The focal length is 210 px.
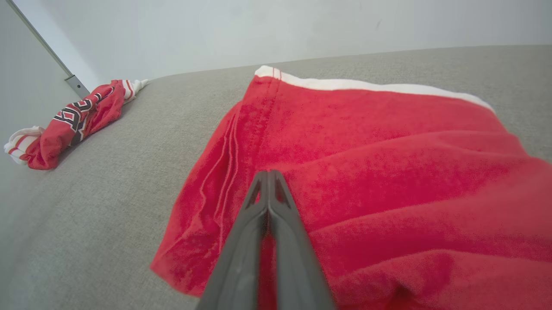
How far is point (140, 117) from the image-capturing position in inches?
12.14

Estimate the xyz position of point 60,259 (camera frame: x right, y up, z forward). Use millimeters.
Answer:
(-184, -76, 170)

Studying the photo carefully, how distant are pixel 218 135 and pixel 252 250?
93 millimetres

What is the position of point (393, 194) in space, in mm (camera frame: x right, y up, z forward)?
(58, -12, 102)

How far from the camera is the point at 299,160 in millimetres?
129

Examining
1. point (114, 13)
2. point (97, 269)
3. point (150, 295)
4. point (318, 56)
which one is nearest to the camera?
point (150, 295)

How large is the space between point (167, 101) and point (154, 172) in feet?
0.572

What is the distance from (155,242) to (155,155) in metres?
0.107

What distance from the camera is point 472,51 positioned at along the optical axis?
21.1 centimetres

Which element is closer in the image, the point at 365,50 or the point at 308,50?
the point at 365,50

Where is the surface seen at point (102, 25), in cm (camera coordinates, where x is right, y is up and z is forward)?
(-59.0, 49.3, 68.3)

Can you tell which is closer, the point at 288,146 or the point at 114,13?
the point at 288,146

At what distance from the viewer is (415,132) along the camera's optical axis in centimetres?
12.5

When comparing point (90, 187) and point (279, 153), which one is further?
point (90, 187)

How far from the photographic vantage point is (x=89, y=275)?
0.149m

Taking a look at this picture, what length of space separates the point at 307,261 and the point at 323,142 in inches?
3.39

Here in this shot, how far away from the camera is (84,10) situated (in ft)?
2.193

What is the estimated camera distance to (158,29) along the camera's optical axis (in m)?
0.615

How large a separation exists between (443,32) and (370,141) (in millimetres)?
429

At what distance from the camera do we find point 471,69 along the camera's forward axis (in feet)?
0.604

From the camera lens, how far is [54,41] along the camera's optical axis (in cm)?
78.4

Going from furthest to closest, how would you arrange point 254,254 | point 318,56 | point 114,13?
1. point 114,13
2. point 318,56
3. point 254,254

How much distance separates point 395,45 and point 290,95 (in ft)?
1.348
